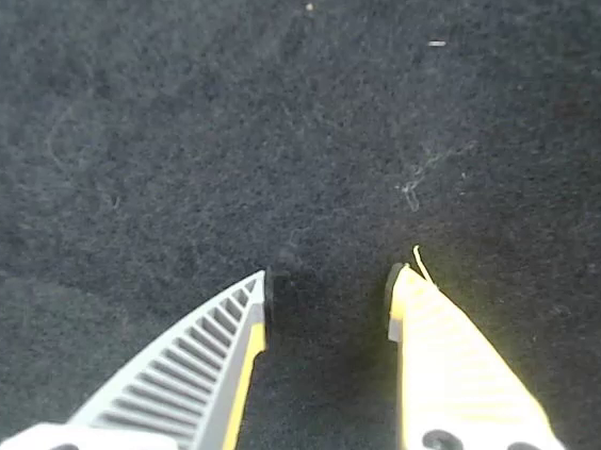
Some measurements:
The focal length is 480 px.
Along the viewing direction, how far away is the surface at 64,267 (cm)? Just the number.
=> 13.9
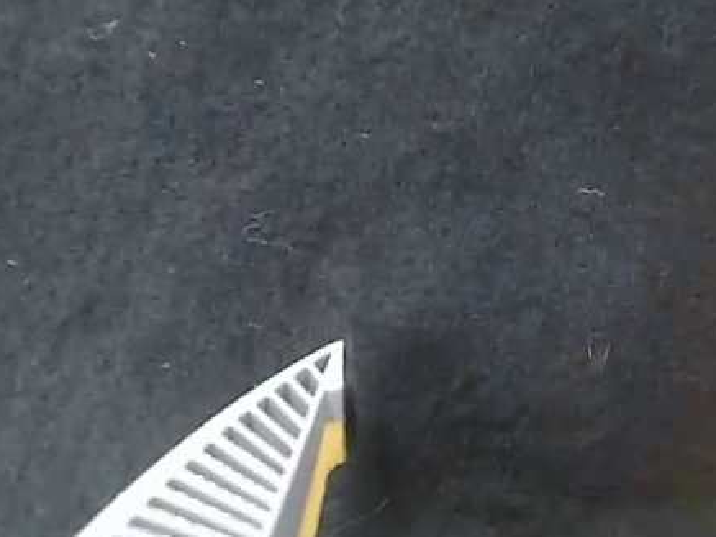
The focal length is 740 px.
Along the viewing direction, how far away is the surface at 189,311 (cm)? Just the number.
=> 14.3
